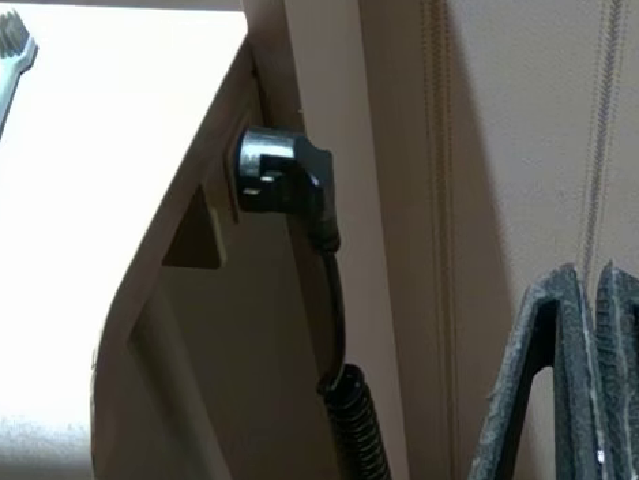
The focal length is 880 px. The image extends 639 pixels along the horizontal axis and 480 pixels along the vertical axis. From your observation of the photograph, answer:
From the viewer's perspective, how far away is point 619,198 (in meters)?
0.736

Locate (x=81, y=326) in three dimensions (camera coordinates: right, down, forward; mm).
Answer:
(-74, 28, 304)

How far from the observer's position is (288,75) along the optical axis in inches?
16.86

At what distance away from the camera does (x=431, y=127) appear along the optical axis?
28.25 inches

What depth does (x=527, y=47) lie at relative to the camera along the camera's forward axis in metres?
0.655

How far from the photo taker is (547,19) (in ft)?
2.095

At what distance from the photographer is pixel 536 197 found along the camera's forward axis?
2.459 feet

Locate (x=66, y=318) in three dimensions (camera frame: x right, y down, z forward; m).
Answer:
(-0.079, 0.026, 0.307)

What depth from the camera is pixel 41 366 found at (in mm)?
298

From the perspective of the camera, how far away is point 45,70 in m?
0.408

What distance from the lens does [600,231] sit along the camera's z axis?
0.766 metres
